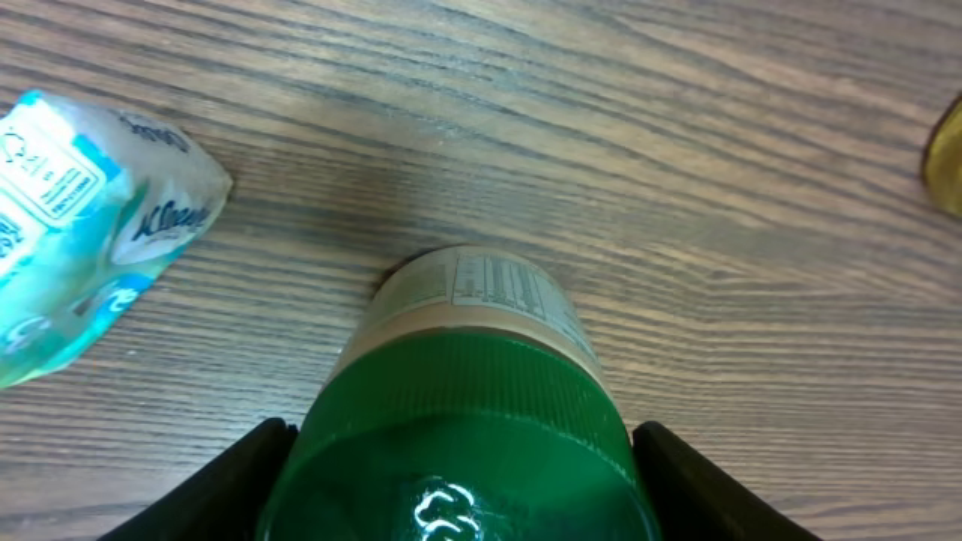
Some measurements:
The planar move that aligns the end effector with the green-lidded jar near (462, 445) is zero centimetres left and two centimetres up.
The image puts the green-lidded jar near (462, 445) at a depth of seven centimetres.
